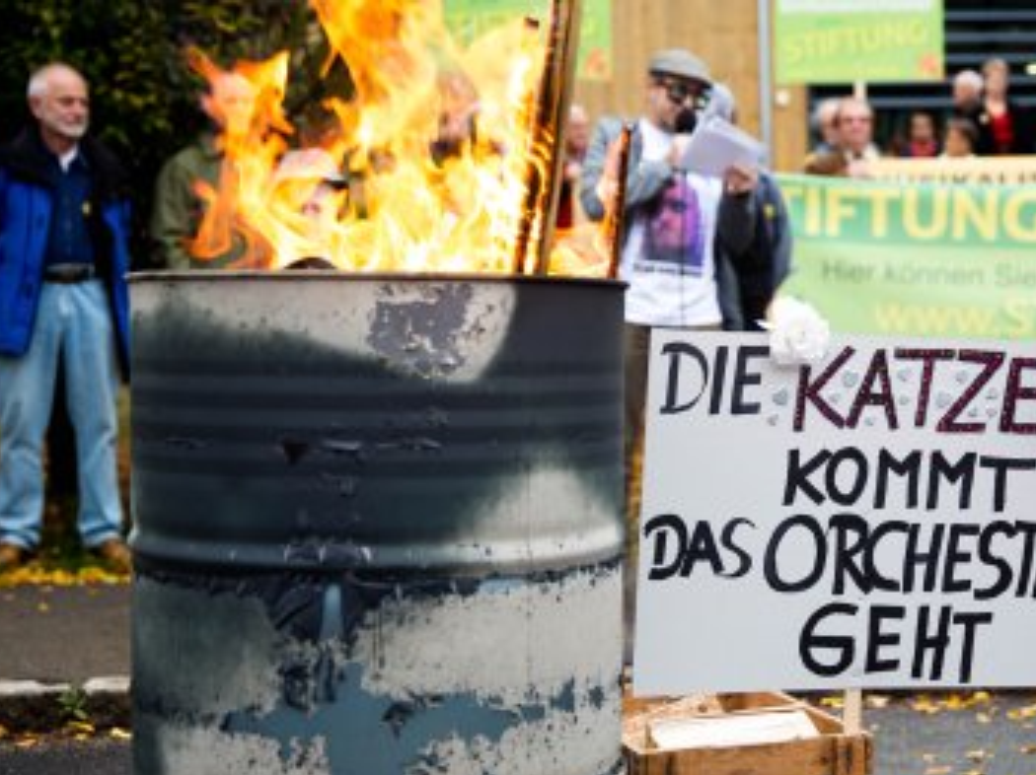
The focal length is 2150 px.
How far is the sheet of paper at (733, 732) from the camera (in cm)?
506.4
